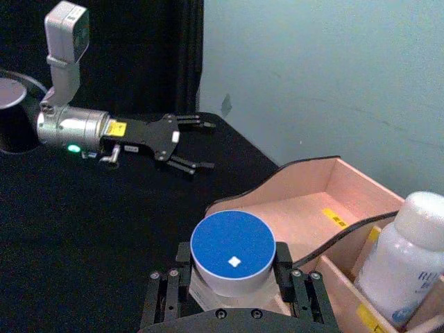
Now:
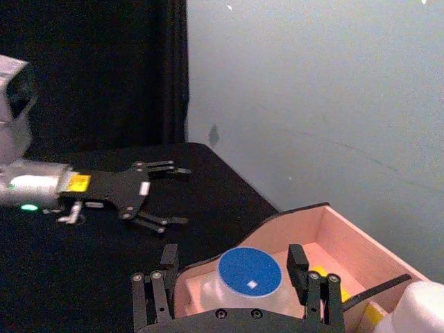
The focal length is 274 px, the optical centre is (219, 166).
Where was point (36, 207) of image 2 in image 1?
[79, 149]
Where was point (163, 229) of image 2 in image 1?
[193, 171]
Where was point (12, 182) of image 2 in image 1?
[60, 124]
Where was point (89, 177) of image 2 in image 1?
[125, 124]
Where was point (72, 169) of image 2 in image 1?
[111, 116]
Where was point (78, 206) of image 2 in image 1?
[117, 148]
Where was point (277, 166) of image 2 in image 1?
[289, 133]
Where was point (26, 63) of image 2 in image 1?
[85, 9]
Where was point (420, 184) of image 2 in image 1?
[423, 141]
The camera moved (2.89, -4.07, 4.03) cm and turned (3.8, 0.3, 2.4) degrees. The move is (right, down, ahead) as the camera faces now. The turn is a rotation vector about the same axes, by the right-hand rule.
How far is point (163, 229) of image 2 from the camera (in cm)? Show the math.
In image 1: (193, 171)
Lens distortion: small
Without the rotation = (193, 171) rotated by (-3.8, -0.3, -2.4) degrees = (192, 190)
Parallax in y = 190 - 229 = -39 px
Pixels from centre = 190 - 166 = 24 px
Depth = (focal length · move down - pixels from centre · move ahead) / parallax = (274 · (-4.07) - 24 · 4.03) / (-39) = (-1115.18 - 96.72) / (-39) = -1211.9 / (-39) = 31.1 cm
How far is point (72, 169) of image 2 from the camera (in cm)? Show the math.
In image 1: (111, 116)
Lens distortion: small
Without the rotation = (111, 116) rotated by (-3.8, -0.3, -2.4) degrees = (109, 139)
Parallax in x = 109 - 72 = 37 px
Pixels from centre = 109 - 219 = -110 px
Depth = (focal length · move right - pixels from centre · move ahead) / parallax = (274 · 2.89 - (-110) · 4.03) / 37 = (791.86 - (-443.3)) / 37 = 1235.16 / 37 = 33.4 cm
